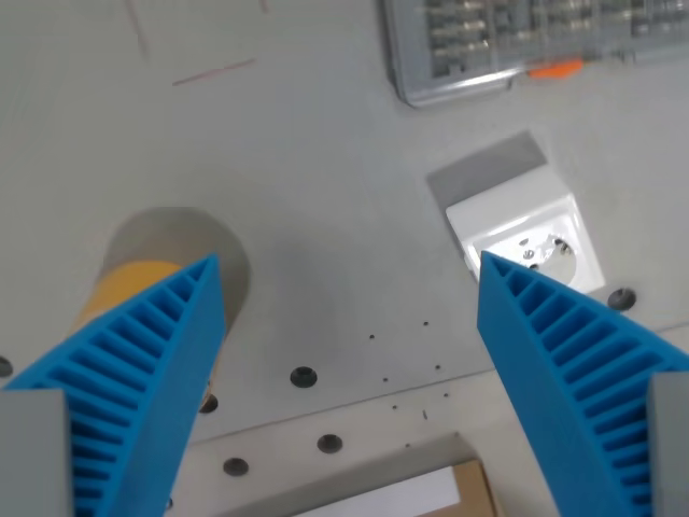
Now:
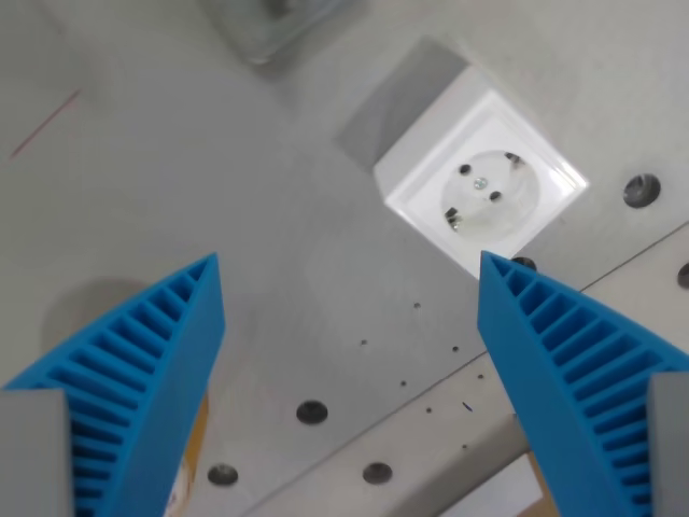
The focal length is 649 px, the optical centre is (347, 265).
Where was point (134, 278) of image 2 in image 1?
[219, 219]
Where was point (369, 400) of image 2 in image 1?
[353, 383]
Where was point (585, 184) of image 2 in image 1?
[602, 282]
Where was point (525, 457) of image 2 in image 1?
[451, 468]
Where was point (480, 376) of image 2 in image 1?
[446, 394]
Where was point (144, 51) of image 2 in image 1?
[321, 53]
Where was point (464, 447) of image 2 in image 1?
[407, 445]
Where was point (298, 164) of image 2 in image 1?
[392, 183]
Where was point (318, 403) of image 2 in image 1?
[311, 371]
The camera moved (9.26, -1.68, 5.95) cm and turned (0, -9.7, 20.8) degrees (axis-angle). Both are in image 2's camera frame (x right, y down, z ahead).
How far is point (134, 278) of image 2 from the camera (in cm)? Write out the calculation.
Same point in image 1: (219, 219)
Lens distortion: small
With the camera's turn undone = (219, 219) rotated by (0, 9.7, -20.8) degrees = (320, 248)
Parallax in x = 320 − 134 = 186 px
Pixels from centre = 320 − 347 = -27 px
Depth = (focal length × move right − pixels from centre × move ahead) ÷ parallax = (649 × 9.26 − (-27) × 5.95) ÷ 186 = (6009.74 − (-160.65)) ÷ 186 = 6170.39 ÷ 186 = 33.2 cm
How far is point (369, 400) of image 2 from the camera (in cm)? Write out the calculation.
Same point in image 1: (353, 383)
Lens distortion: small
With the camera's turn undone = (353, 383) rotated by (0, 9.7, -20.8) degrees = (505, 355)
Parallax in x = 505 − 369 = 136 px
Pixels from centre = 505 − 347 = 158 px
Depth = (focal length × move right − pixels from centre × move ahead) ÷ parallax = (649 × 9.26 − 158 × 5.95) ÷ 136 = (6009.74 − 940.1) ÷ 136 = 5069.64 ÷ 136 = 37.3 cm
